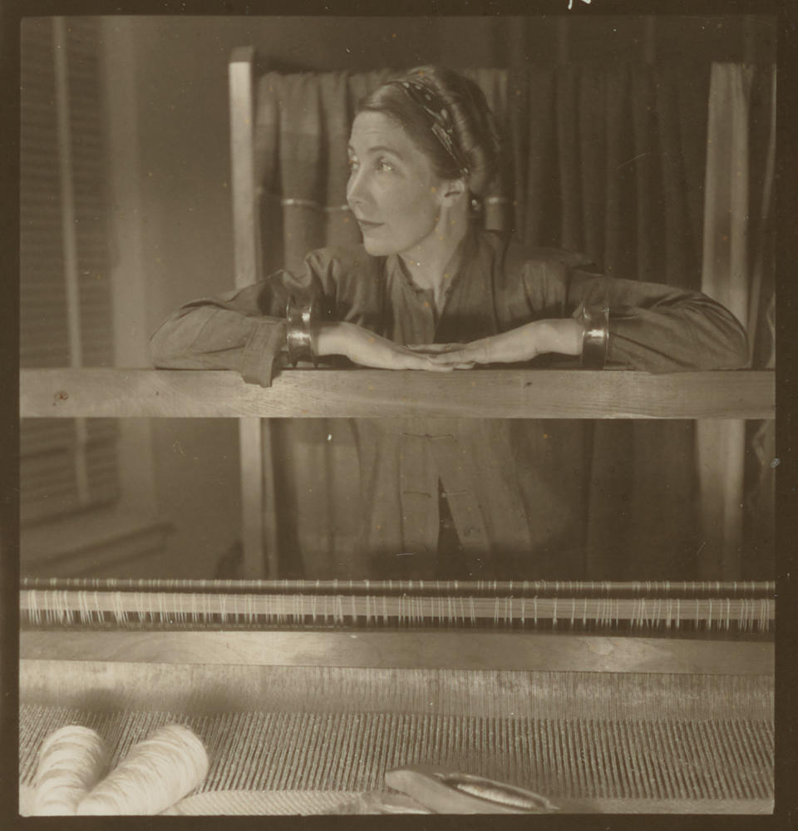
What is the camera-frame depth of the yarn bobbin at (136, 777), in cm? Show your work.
Opposite edges: (78, 815), (196, 734)
Real size parallel to the image plane ≈ 21.9 cm
Size in pixels = √((196 - 78)² + (815 - 734)²) = 143 px
Focal length ≈ 920 px
Depth = focal length × real size / size in pixels = 920 × 21.9 / 143 = 140.9 cm
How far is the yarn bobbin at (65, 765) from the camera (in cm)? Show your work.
Opposite edges: (70, 725), (70, 815)
Real size parallel to the image plane ≈ 13.9 cm
Size in pixels = 815 - 725 = 90 px
Depth = focal length × real size / size in pixels = 920 × 13.9 / 90 = 142.1 cm
